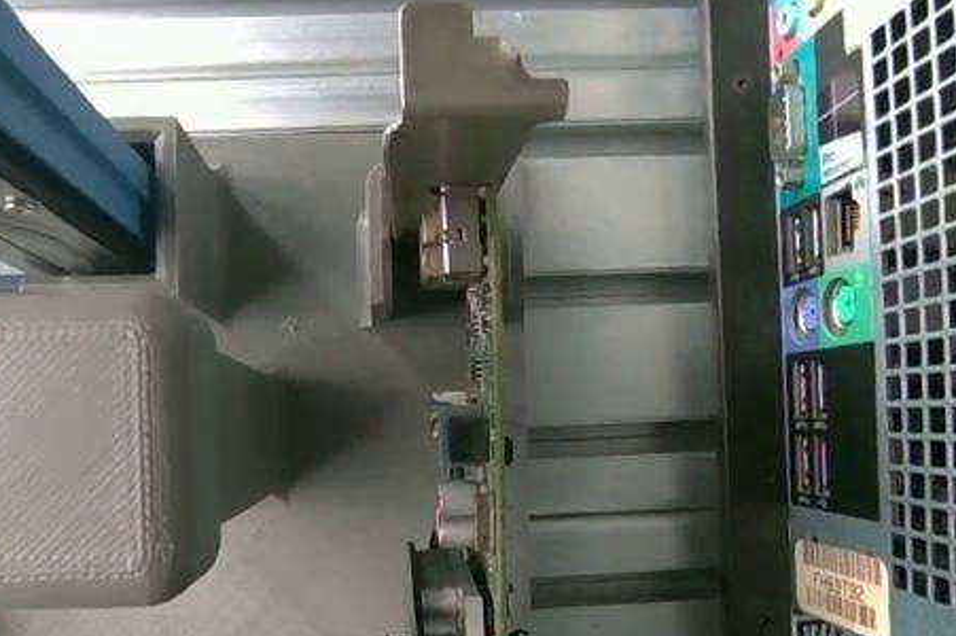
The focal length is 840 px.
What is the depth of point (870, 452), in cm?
17.2
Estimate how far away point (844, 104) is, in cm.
17.6
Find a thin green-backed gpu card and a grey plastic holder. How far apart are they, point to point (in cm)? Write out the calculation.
Thin green-backed gpu card: at (473, 524), depth: about 15.2 cm
Grey plastic holder: at (18, 450), depth: about 7.3 cm
Difference across the image: about 4.8 cm
Depth difference = 15.2 - 7.3 = 7.9 cm
Distance = sqrt(difference across the image^2 + depth difference^2) = sqrt(4.8^2 + 7.9^2) = 9.2 cm
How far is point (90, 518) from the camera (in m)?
0.073
